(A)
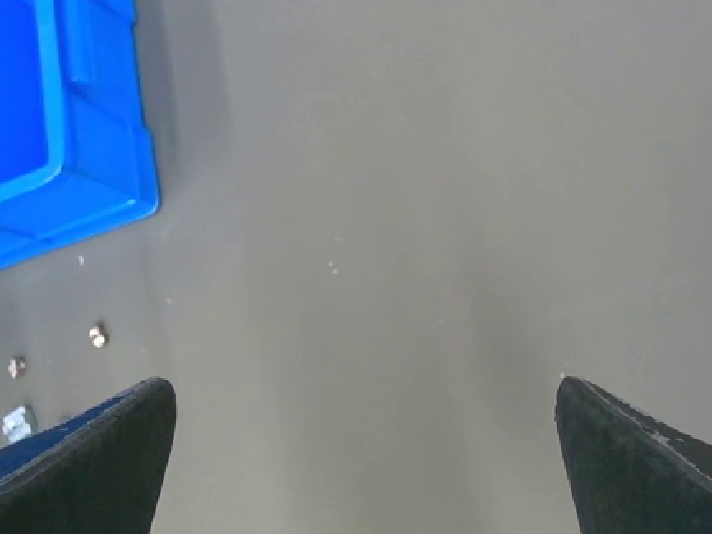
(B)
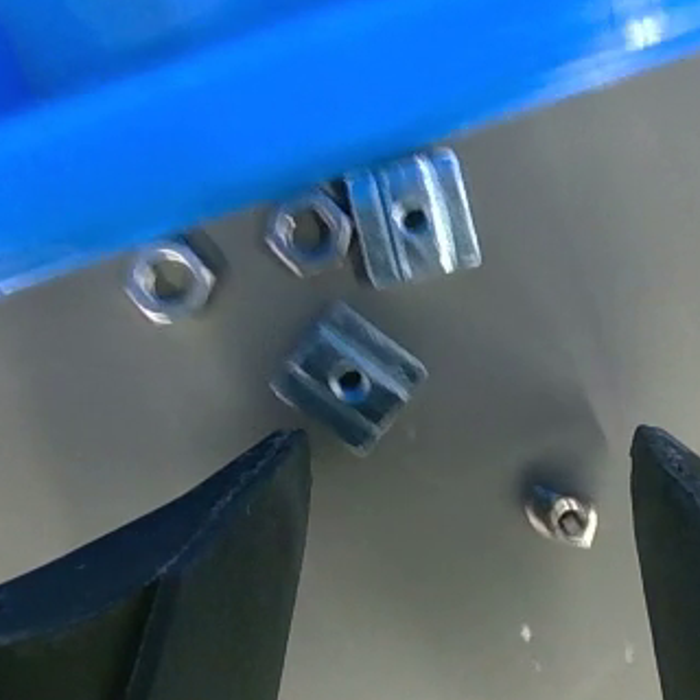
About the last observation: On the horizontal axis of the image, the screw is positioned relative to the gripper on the right.
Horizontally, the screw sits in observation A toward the left.
